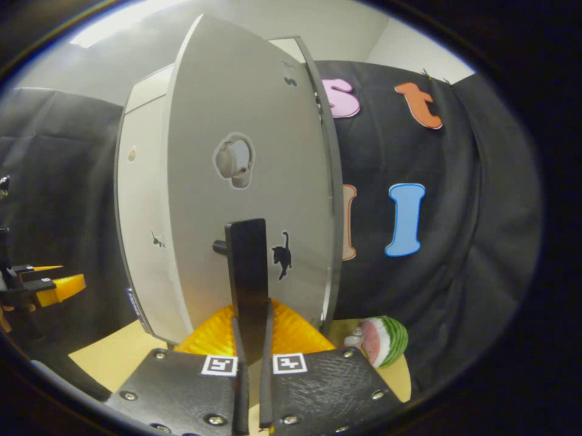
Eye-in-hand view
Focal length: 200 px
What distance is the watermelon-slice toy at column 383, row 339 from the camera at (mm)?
about 428mm
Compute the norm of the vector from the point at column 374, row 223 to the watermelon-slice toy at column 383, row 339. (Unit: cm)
about 42.1cm
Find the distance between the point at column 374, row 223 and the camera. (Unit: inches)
about 24.0in
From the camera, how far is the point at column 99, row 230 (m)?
about 0.442m
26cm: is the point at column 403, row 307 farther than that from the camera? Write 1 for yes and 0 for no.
1
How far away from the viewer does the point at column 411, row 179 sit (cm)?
about 56.6cm
